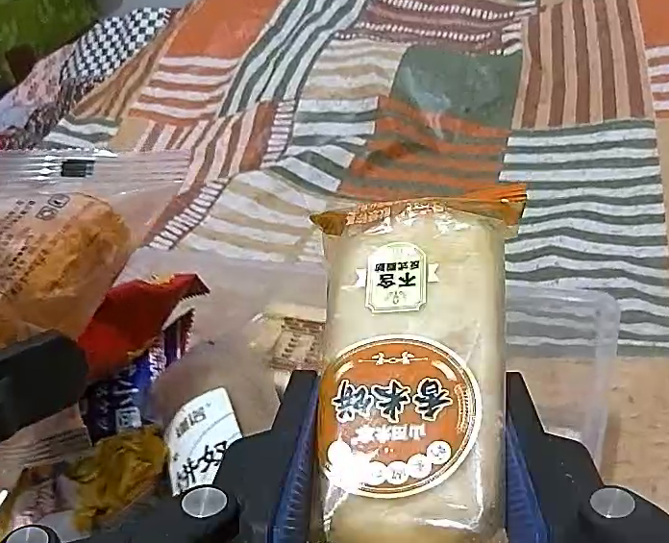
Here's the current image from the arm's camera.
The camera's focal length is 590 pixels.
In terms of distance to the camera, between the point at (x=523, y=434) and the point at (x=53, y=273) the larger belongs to the point at (x=53, y=273).
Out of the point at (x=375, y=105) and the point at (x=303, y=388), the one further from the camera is the point at (x=375, y=105).
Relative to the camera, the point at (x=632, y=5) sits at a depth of 50cm.
